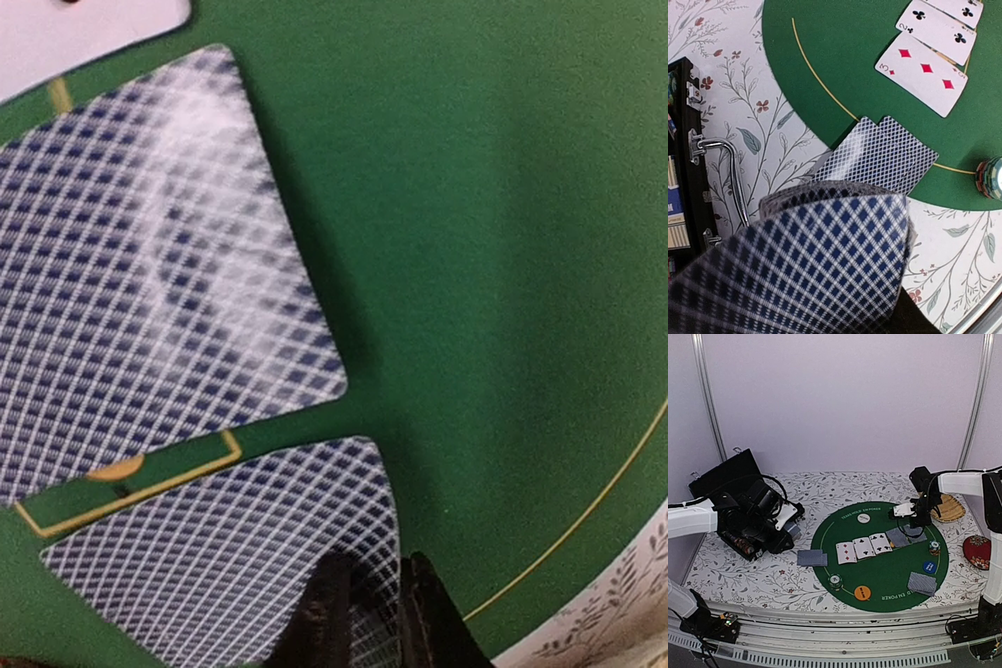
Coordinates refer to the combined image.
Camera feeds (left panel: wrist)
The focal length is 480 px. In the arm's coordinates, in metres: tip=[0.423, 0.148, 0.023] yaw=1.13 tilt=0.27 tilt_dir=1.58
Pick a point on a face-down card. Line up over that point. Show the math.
Face-down card: pixel (195, 563)
Going straight down, the gripper lands at: (360, 537)
Error right in the image ≈ -0.038 m
Error up in the image ≈ 0.002 m
Image right, in the arm's axes = (cos(yaw), sin(yaw)) = (cos(1.13), sin(1.13)) = (0.427, 0.904)
Image up, in the arm's axes = (-sin(yaw), cos(yaw)) = (-0.904, 0.427)
Move = error right × image right + error up × image up = -0.038 × (0.427, 0.904) + 0.002 × (-0.904, 0.427) = (-0.018, -0.033) m
Target = tip + move = (0.423, 0.148) + (-0.018, -0.033) = (0.405, 0.115) m
Distance to move = √((-0.018)² + (-0.033)²) = 0.038 m
Lined up before moving (within 0.02 m)? 0.038 ≥ 0.02, so no
